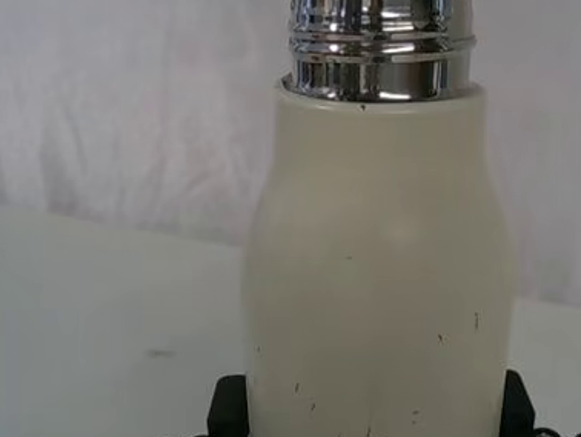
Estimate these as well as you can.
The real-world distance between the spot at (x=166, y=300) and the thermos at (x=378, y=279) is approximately 14.4 inches.
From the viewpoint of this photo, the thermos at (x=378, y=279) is 4.7 inches away.
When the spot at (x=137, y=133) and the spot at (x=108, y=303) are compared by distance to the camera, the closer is the spot at (x=108, y=303).
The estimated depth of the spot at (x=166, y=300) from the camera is 18.3 inches.
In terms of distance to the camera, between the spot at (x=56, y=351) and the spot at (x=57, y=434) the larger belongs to the spot at (x=56, y=351).
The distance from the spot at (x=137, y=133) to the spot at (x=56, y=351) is 11.4 inches.
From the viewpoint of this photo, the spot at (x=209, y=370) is 15.0 inches away.
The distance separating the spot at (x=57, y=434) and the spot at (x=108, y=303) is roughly 5.5 inches.
